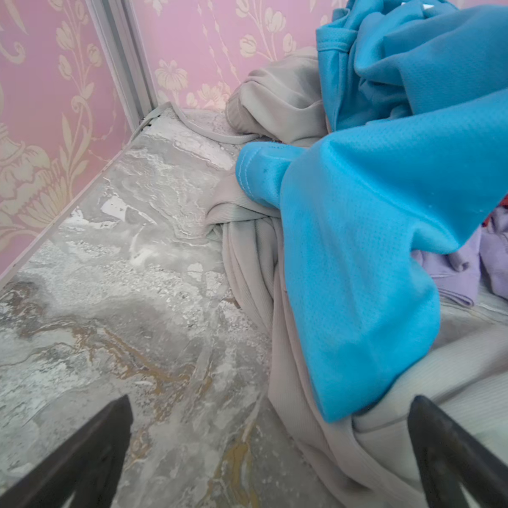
how far do I still have to push forward to be even with the turquoise cloth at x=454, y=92
[centimeters] Tell me briefly.
Roughly 8.1cm.

Would the gripper have to move left or right to meet the turquoise cloth? Tell me briefly.
Right, that's it.

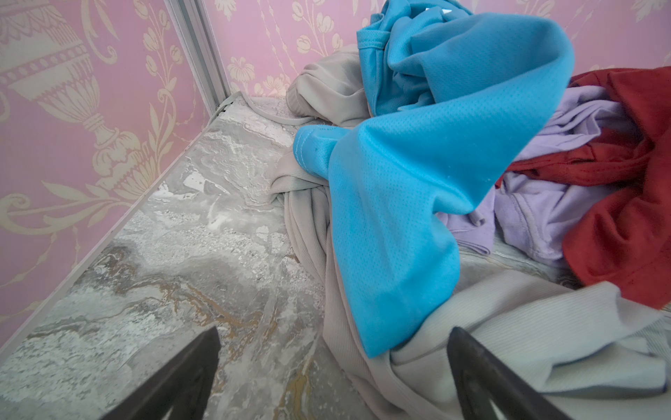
how far do I still have to push forward to be even with the red cloth at x=597, y=257
[centimeters] Tell me briefly.
Roughly 6.7cm.

Would the gripper have to move left or right to meet the red cloth at x=597, y=257? Tell me briefly.
Right, that's it.

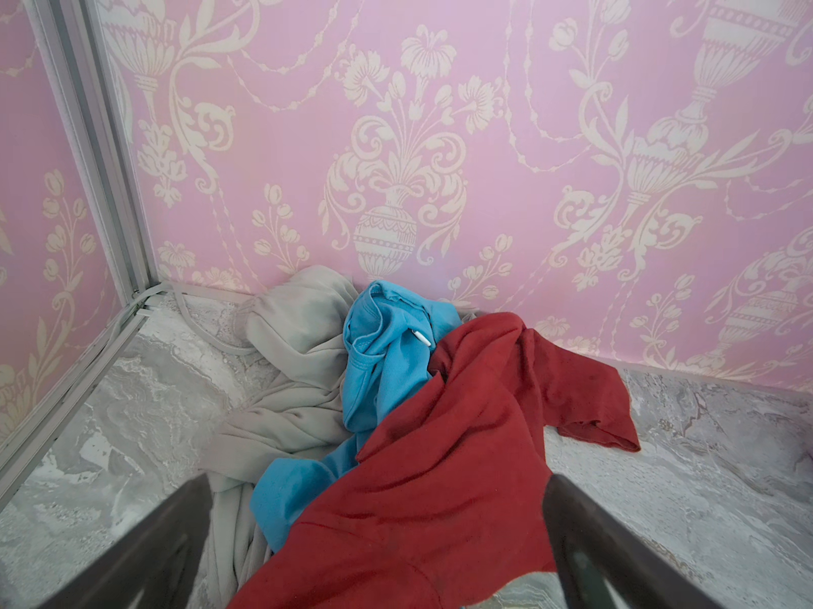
how far do I still have to push forward to be even with the red cloth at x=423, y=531
[centimeters] Tell me briefly.
Roughly 8.0cm.

Would the gripper have to move left or right to meet the red cloth? Tell me briefly.
Right, that's it.

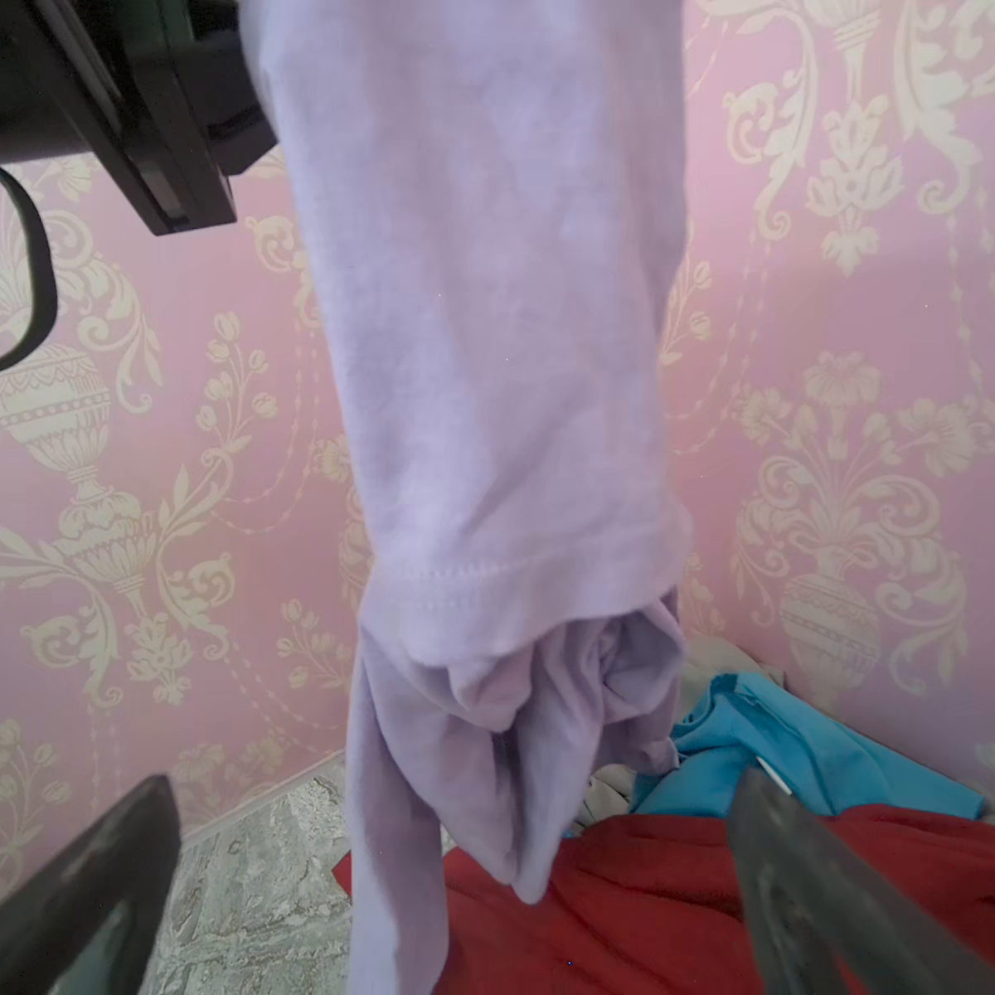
how far do I still have to push forward to be even with the red cloth at x=634, y=927
[centimeters] Tell me briefly.
Roughly 11.3cm.

Would the gripper have to move left or right to meet the turquoise cloth at x=750, y=720? Tell me briefly.
Right, that's it.

